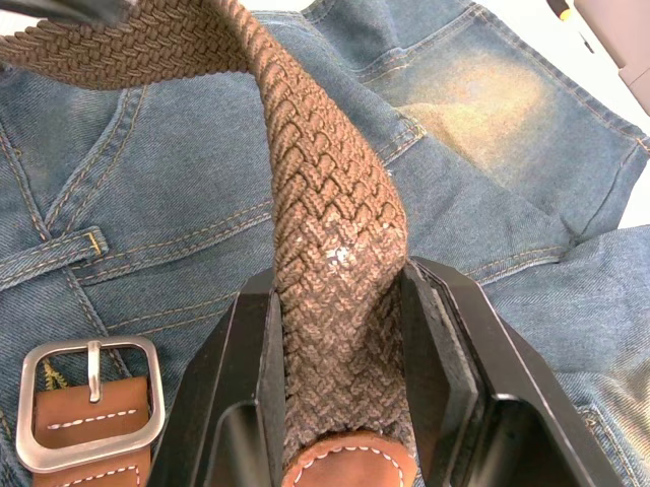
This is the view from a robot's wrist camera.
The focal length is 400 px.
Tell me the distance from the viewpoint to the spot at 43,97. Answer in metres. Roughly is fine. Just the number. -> 0.20
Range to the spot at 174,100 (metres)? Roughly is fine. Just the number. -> 0.23
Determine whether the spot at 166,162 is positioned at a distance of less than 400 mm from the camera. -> yes
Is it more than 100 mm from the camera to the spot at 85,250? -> yes
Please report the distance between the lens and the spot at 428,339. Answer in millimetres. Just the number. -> 67
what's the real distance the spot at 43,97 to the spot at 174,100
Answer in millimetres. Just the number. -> 64
